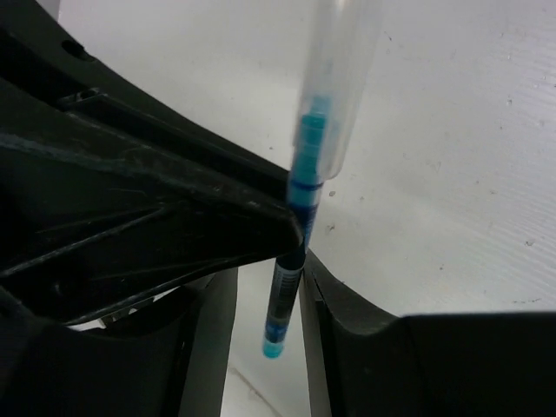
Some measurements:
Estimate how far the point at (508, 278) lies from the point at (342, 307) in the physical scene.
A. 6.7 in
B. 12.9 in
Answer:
A
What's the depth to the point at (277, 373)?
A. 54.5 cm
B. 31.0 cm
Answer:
B
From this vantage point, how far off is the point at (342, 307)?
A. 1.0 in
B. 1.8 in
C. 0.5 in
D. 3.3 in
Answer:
D
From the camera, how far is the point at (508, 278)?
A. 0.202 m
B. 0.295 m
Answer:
A
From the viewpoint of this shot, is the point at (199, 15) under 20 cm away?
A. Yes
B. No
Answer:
B
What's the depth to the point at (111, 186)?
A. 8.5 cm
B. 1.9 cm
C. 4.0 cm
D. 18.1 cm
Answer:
A
